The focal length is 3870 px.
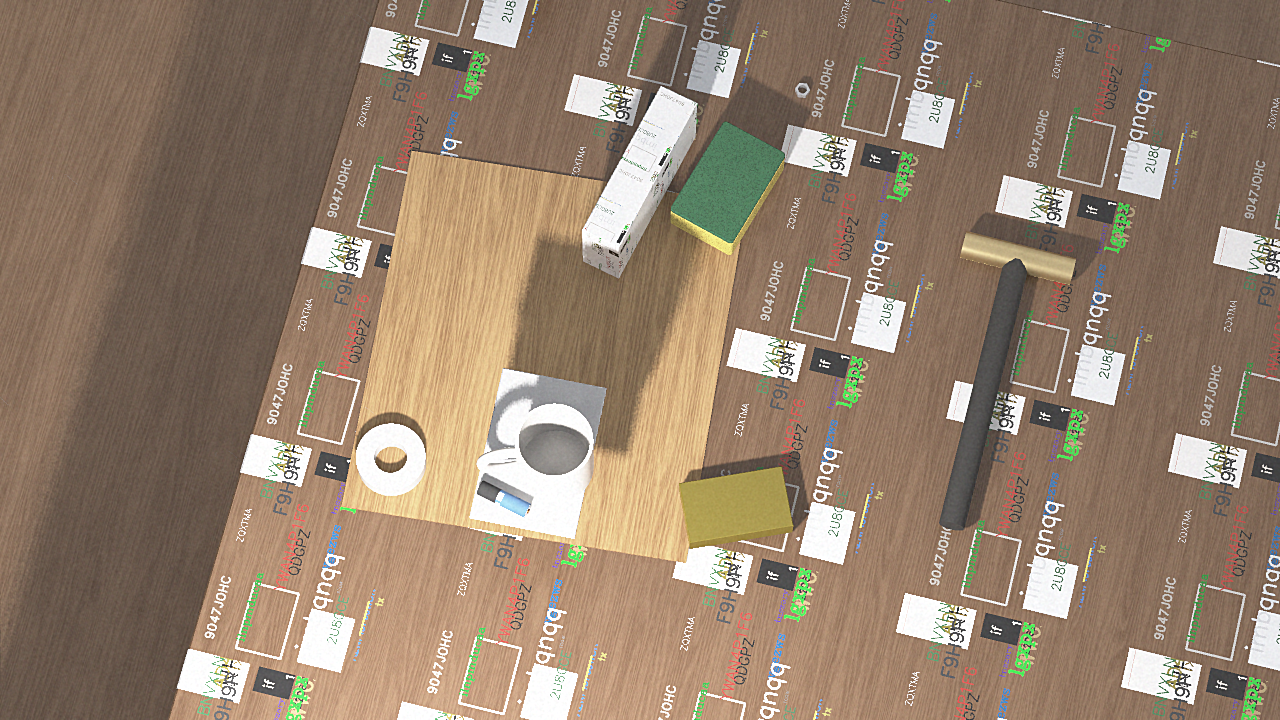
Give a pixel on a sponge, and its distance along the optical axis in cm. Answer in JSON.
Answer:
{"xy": [727, 188], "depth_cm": 376.4}

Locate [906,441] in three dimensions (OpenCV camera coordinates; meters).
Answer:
(0.257, 0.079, 3.732)

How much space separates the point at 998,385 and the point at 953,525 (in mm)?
147

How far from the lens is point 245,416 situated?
4.401m

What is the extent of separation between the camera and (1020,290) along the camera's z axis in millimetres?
3758

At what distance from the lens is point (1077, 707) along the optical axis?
3.654 m

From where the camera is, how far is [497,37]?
3857 mm

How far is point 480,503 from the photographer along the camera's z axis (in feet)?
11.655

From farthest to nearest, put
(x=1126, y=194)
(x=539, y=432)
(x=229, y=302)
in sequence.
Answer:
(x=229, y=302) > (x=1126, y=194) > (x=539, y=432)

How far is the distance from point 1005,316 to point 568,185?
0.448 meters

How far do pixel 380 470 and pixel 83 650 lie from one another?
756 mm

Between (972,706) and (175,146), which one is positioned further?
(175,146)

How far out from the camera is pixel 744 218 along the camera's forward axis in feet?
12.318

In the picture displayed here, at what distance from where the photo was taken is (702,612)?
368.0cm

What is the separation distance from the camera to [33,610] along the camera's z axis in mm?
4332

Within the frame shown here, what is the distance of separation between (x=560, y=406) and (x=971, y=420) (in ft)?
1.466

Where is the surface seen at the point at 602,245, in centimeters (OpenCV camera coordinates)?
(-3.6, -11.0, 370.8)

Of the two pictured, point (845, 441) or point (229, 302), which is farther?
point (229, 302)
